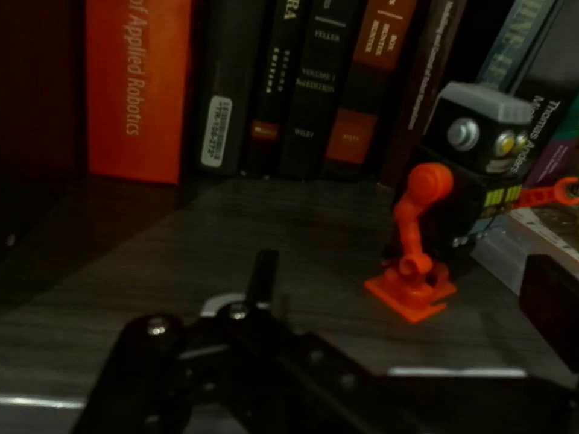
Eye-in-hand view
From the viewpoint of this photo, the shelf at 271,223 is 0.247 meters away.
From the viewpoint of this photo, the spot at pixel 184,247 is 0.211 meters away.
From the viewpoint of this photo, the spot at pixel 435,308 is 0.198 meters away.
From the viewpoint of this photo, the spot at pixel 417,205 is 0.175 meters away.
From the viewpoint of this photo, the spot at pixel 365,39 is 0.276 meters away.
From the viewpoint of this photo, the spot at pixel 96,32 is 0.227 meters away.
